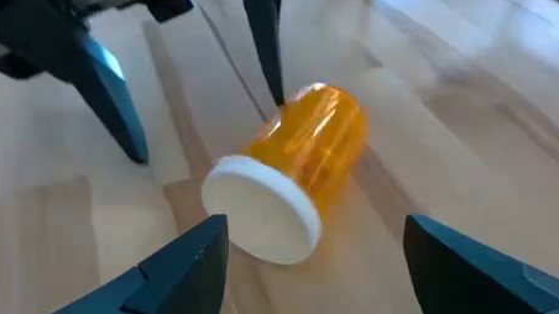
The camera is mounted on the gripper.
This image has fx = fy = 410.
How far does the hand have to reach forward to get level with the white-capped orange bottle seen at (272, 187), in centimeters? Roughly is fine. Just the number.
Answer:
2
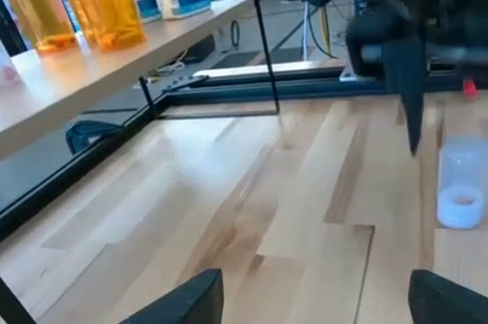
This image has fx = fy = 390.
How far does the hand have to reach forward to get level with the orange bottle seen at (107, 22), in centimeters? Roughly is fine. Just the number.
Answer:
26
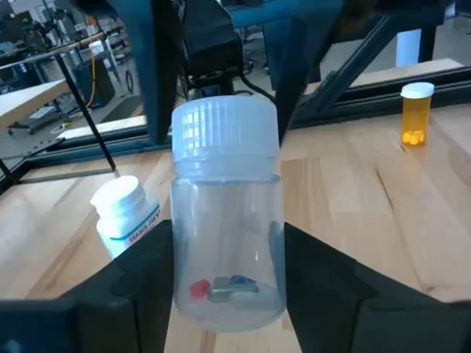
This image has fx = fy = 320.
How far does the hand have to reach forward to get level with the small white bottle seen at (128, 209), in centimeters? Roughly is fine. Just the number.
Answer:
12
